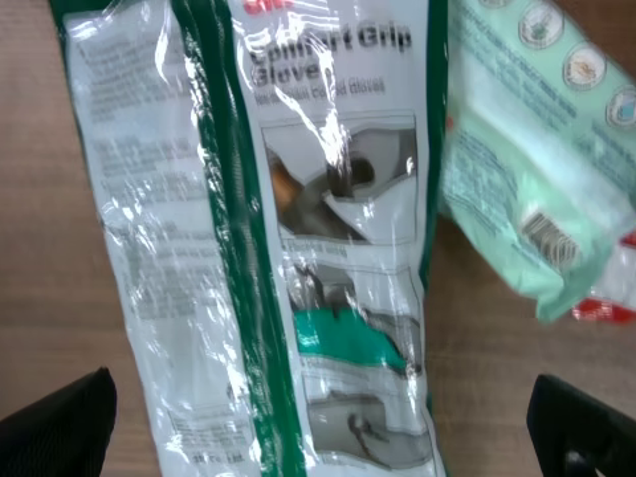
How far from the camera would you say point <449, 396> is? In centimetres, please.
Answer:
19.3 centimetres
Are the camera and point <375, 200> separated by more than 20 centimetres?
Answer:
no
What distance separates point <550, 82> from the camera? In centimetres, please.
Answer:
13.4 centimetres
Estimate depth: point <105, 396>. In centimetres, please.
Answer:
9.2 centimetres
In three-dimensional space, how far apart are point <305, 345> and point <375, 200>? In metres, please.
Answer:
0.059 metres
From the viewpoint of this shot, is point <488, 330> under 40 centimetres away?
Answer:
yes
